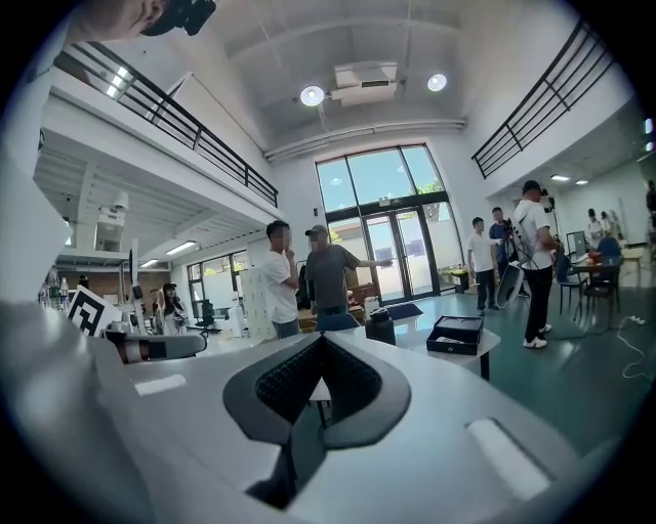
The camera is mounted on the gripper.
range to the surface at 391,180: 12.8 feet
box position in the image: 457,335
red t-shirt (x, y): Not visible
